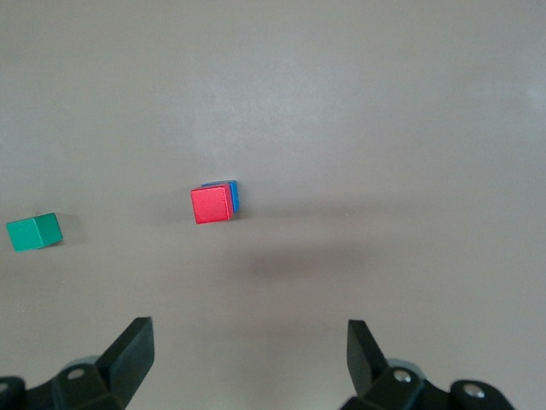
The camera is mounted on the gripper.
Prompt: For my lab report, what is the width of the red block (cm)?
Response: 5 cm

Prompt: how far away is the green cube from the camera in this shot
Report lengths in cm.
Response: 53 cm

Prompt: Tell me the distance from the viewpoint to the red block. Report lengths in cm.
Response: 46 cm

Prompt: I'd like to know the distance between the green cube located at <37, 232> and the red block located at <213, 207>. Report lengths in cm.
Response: 31 cm

